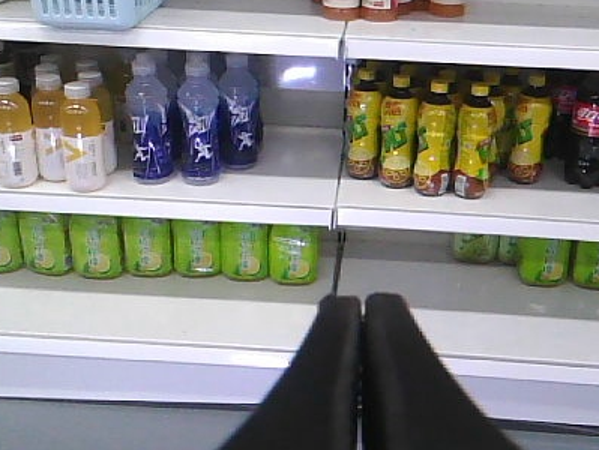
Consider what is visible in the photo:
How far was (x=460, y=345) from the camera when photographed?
1223 mm

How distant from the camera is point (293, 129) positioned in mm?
1442

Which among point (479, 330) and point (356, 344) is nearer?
point (356, 344)

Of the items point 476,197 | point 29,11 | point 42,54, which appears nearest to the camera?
point 476,197

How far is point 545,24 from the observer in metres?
1.073

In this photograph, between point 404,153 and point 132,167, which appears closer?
point 404,153

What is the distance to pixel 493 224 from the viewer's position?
3.634ft

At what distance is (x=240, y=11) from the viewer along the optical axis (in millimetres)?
1284

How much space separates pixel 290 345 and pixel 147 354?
0.942 feet

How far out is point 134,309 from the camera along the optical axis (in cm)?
145.8

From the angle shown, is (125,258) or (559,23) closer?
(559,23)

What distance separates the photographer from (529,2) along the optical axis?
4.039 feet

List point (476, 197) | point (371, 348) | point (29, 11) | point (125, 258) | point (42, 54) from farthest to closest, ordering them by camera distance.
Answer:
point (125, 258) → point (42, 54) → point (29, 11) → point (476, 197) → point (371, 348)

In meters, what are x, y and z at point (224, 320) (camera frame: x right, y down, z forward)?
(-0.126, 0.160, 1.285)

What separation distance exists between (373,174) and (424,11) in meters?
0.275

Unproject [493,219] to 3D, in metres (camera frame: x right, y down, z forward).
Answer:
(0.292, -0.007, 1.108)

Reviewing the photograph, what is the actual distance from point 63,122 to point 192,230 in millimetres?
331

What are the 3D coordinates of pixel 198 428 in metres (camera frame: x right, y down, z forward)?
(-0.166, 0.339, 1.300)

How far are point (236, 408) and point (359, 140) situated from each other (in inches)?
19.95

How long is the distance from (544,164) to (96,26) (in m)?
0.753

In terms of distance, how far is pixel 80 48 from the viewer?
1.388m

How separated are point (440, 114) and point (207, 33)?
15.09 inches

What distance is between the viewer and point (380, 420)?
0.094 meters
